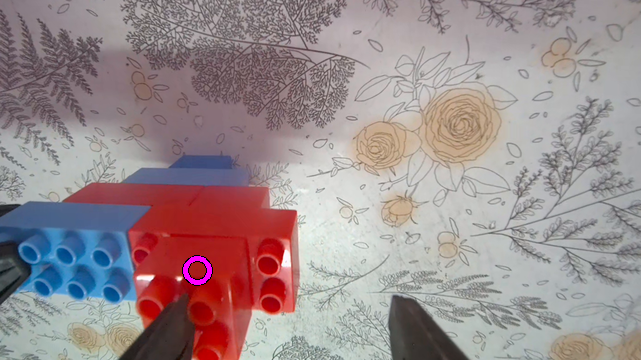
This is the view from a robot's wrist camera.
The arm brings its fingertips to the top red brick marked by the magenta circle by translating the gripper 0.03 meters to the left, 0.01 meters up and 0.01 meters forward.
